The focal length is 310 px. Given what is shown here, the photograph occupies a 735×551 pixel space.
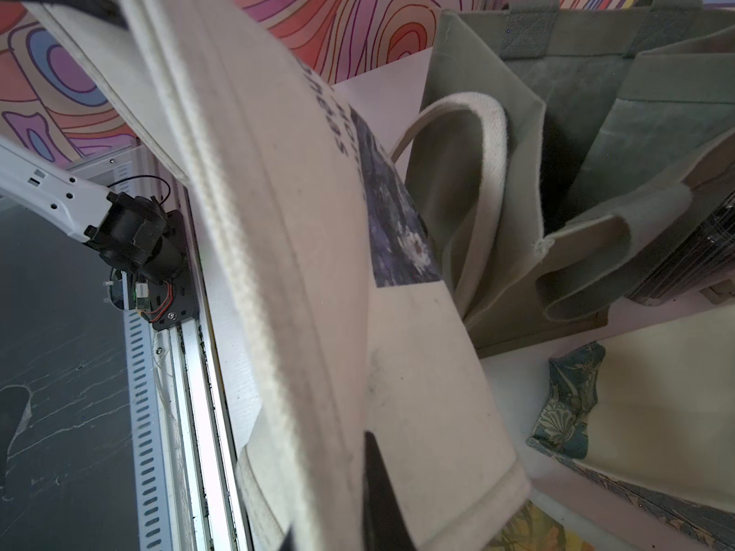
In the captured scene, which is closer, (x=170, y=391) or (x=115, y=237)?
(x=115, y=237)

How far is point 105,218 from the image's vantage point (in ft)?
1.204

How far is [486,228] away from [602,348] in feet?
0.749

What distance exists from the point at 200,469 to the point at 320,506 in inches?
17.42

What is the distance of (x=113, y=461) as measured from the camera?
400mm

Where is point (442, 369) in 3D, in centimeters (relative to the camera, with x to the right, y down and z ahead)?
(3.4, 4.1, 14.6)

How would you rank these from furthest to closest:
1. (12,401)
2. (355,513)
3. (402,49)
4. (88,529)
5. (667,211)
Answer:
(402,49), (12,401), (88,529), (667,211), (355,513)

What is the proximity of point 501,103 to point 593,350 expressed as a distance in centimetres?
27.3

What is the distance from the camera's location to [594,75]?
279mm

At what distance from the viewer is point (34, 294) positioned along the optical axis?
496 millimetres

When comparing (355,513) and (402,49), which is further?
(402,49)

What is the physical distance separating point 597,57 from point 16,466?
0.808m

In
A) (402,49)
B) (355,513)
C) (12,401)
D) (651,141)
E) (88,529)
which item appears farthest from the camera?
(402,49)

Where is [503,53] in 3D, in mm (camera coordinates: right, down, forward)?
(108, -166, 253)

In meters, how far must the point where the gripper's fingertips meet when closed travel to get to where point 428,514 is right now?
0.038

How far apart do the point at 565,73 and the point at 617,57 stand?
1.58 inches

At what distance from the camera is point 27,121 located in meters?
0.513

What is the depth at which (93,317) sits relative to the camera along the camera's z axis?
47.8cm

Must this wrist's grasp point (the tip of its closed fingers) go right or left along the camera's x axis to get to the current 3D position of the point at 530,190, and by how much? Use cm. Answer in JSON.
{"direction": "right", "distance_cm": 9.9}

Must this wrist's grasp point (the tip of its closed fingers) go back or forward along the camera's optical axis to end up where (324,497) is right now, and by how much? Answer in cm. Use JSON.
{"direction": "back", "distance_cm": 3.2}

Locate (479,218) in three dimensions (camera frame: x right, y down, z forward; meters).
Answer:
(0.075, -0.036, 0.214)

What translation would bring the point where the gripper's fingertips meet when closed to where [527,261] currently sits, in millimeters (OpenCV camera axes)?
(98, -59, 92)

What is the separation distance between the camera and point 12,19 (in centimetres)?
41.2

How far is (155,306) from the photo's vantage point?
0.463 metres

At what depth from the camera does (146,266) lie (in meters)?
0.436

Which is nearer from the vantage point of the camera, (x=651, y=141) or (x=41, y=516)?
(x=651, y=141)

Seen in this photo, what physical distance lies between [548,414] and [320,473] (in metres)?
0.408
